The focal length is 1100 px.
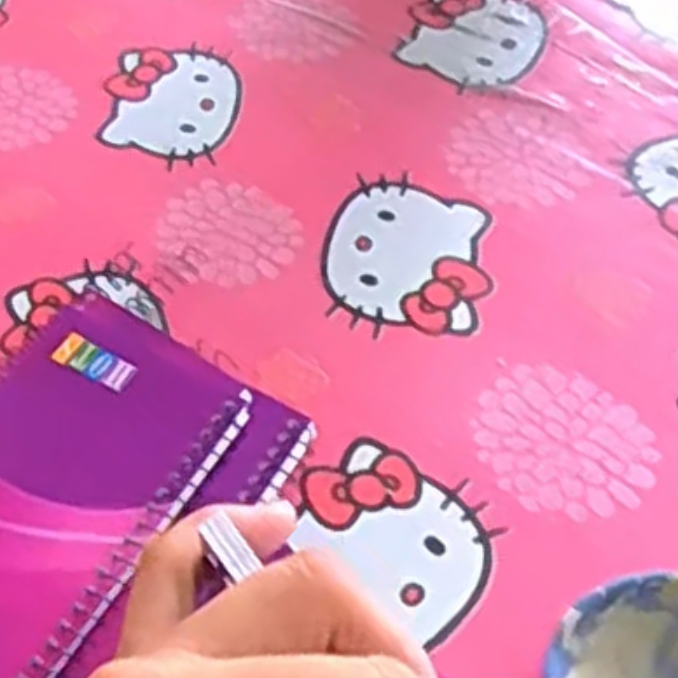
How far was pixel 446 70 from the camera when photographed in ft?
1.852

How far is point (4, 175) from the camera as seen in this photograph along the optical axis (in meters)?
0.527

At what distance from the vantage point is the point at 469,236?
50.9 cm

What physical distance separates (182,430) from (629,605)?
157mm

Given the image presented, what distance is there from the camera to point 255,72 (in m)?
0.577

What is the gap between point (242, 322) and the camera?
0.468 meters

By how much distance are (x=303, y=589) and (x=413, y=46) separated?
418mm

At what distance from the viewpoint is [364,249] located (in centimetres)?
50.2

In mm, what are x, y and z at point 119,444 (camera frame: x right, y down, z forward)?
(-76, 36, 381)

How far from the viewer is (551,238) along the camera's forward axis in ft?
1.667

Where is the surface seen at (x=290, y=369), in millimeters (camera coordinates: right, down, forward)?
(-20, 12, 461)

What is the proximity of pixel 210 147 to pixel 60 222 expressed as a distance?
3.45 inches

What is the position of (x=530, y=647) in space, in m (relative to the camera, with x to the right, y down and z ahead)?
(0.062, 0.100, 0.397)

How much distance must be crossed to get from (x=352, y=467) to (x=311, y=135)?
0.184 m

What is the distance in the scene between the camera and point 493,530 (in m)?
0.428

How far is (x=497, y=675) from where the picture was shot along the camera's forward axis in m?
0.393

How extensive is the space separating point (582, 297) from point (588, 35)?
178 mm

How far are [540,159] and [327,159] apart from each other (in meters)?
0.101
